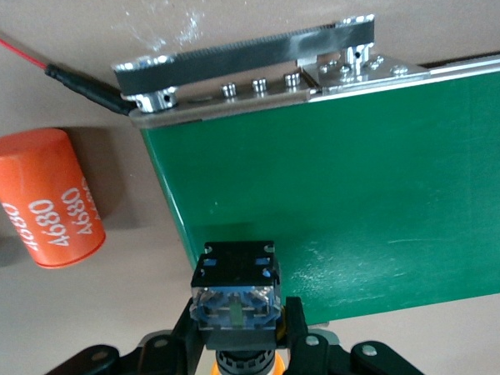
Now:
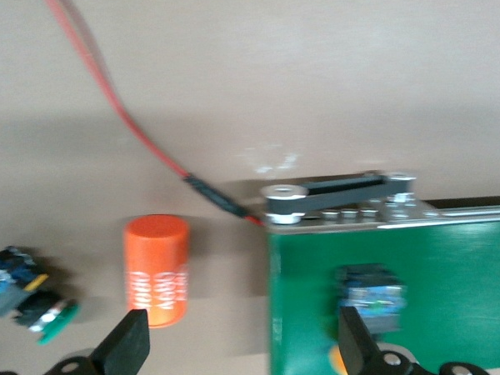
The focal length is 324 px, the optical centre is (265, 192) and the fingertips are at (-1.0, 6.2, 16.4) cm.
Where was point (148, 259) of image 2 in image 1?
[6, 186]
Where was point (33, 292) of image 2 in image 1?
out of view
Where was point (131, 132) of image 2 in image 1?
out of view
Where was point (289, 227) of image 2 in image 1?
[160, 114]
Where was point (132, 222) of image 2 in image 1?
out of view
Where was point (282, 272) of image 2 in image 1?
[169, 181]
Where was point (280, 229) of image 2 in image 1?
[145, 119]
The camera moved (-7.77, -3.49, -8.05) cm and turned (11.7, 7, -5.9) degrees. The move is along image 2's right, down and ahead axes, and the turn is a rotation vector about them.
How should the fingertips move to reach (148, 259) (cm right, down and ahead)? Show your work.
Match in image 1: (6, 186)
Lens distortion: small
With the camera's turn undone = (6, 186) rotated by (-11.7, -7, 5.9) degrees = (-70, 224)
Parallax in x = -70 − 148 = -218 px
Pixels from centre = -70 − 265 = -335 px
Depth = (focal length × move right − pixels from centre × move ahead) ÷ parallax = (324 × (-7.77) − (-335) × (-8.05)) ÷ (-218) = (-2517.48 − 2696.75) ÷ (-218) = -5214.23 ÷ (-218) = 23.9 cm
Right of the camera = (x − centre x) × depth ÷ focal length = (148 − 265) × 23.9 ÷ 324 = -8.6 cm
Down from the camera = (y − centre y) × depth ÷ focal length = (259 − 192) × 23.9 ÷ 324 = 4.9 cm
From the fingertips = (right, down, depth) − fingertips = (-8.6, 4.9, 23.9) − (-1.0, 6.2, 16.4) = (-7.6, -1.3, 7.5) cm
Is that point where the fingertips would close? no
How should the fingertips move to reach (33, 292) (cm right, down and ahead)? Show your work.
Match in image 1: out of view, so can't triangulate
Depth by eye ≈ 25.7 cm
Right of the camera ≈ -18.7 cm
Down from the camera ≈ 8.0 cm
From the fingertips = (right, down, depth) − fingertips = (-18.7, 8.0, 25.7) − (-1.0, 6.2, 16.4) = (-17.7, 1.8, 9.3) cm
Is that point where the fingertips would close? no
